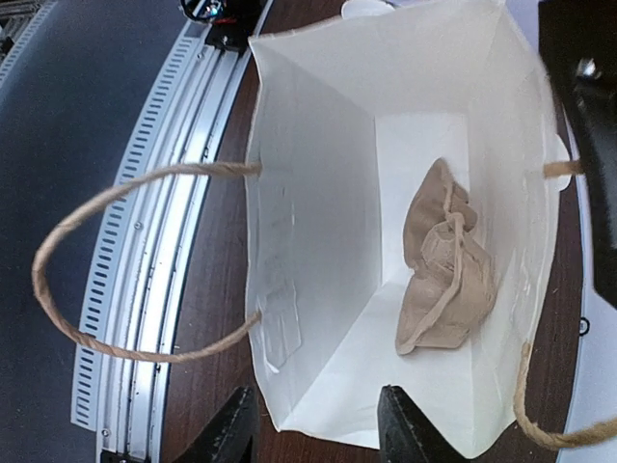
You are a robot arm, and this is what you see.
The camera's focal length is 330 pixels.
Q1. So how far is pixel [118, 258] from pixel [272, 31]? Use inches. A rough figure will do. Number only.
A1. 17

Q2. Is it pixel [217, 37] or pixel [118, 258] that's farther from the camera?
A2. pixel [217, 37]

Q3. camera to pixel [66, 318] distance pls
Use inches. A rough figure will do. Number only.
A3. 13

